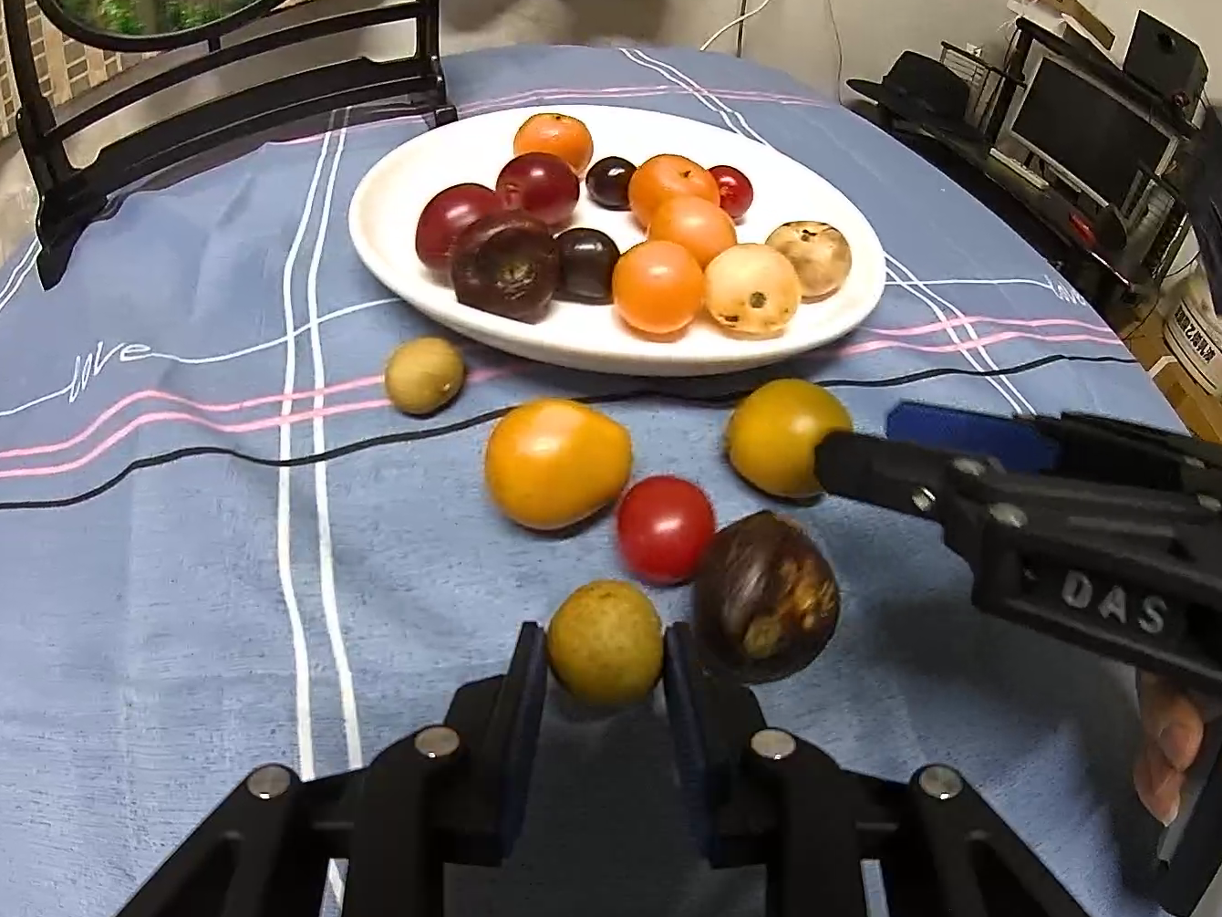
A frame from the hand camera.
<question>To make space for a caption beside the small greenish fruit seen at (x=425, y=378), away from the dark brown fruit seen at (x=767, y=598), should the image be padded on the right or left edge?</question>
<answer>left</answer>
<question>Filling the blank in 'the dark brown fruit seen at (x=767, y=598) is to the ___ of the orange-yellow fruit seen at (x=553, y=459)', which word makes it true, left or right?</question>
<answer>right</answer>
